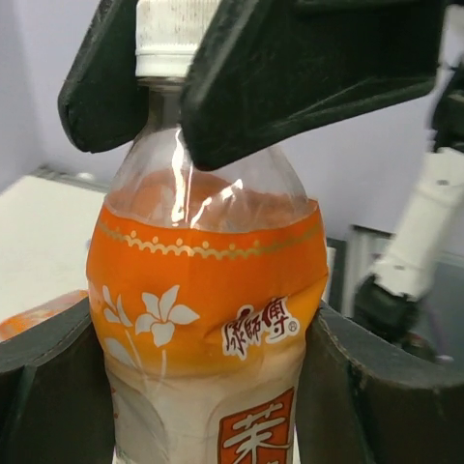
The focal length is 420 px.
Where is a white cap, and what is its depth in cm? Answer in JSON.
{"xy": [170, 19], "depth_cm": 8.3}
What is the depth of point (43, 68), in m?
0.88
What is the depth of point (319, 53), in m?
0.09
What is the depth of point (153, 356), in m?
0.08
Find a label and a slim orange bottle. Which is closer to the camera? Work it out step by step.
Label: at (267, 422), depth ≈ 3.1 cm
Slim orange bottle: at (207, 271), depth ≈ 7.9 cm
Comparison: 3.1 < 7.9
Answer: label
